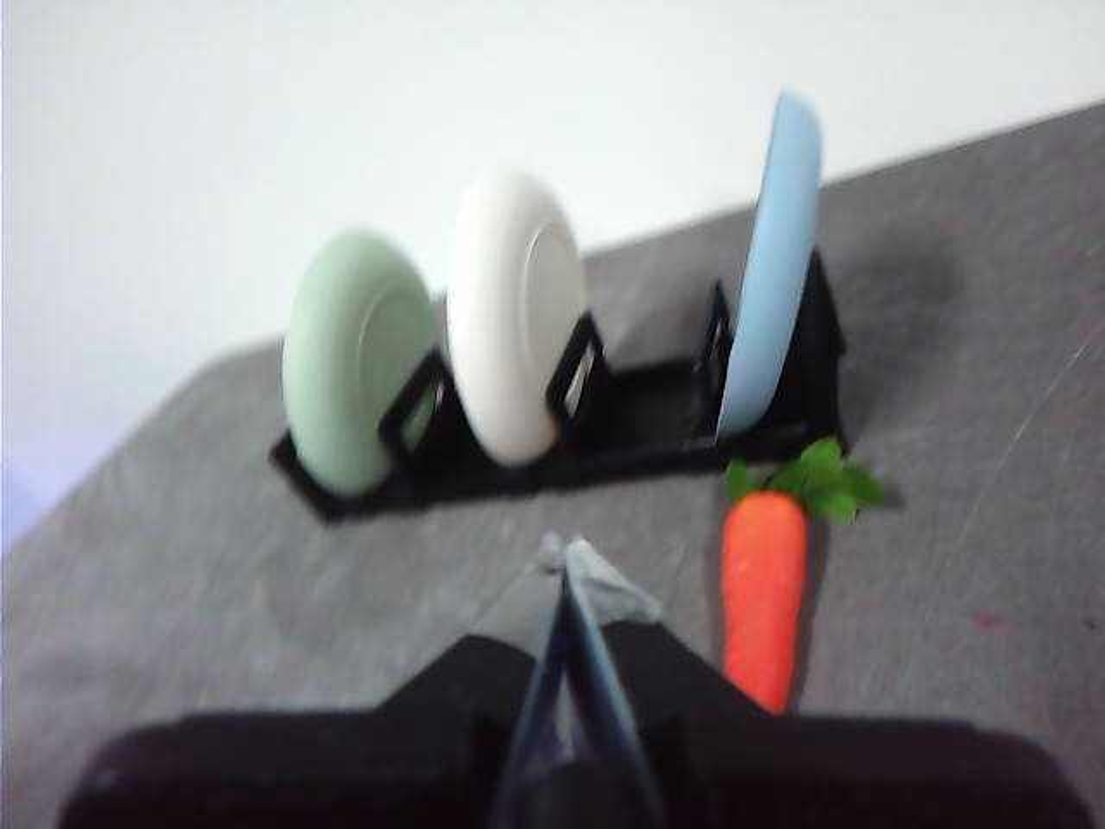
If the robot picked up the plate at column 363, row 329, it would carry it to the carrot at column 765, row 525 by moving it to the right in the frame.
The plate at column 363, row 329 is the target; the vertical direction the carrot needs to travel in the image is up.
